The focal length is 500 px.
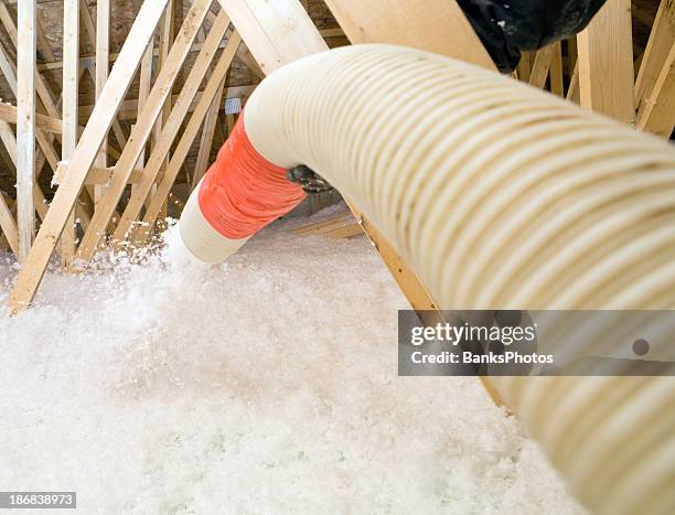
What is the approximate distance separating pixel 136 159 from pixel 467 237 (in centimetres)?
240

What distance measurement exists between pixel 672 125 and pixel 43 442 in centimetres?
225

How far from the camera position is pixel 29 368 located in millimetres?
2143

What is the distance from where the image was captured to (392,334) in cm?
240

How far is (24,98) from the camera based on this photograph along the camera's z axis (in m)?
2.31

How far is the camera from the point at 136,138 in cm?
245

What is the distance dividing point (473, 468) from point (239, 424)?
0.83m

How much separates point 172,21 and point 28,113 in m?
1.28

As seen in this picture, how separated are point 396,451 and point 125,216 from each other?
2132 mm

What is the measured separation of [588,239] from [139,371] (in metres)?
2.06

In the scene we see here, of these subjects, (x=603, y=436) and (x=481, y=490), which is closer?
(x=603, y=436)

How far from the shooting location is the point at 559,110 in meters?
0.47

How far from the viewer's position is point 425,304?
1238 mm

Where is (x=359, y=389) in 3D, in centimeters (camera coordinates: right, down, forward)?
(9, 53, 201)

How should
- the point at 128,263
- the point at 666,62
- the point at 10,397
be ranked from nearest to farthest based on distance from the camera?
the point at 666,62 → the point at 10,397 → the point at 128,263

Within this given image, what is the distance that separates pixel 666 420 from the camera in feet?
1.00

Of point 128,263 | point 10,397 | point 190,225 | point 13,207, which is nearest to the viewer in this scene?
point 190,225

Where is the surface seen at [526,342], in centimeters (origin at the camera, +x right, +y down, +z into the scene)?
(16, 7, 43)

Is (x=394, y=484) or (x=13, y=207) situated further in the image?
(x=13, y=207)

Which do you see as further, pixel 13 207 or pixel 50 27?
pixel 13 207

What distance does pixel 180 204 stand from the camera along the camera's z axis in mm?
4789

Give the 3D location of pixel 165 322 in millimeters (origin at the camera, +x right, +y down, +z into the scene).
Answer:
(-809, 307, 2379)

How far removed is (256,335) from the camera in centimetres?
237
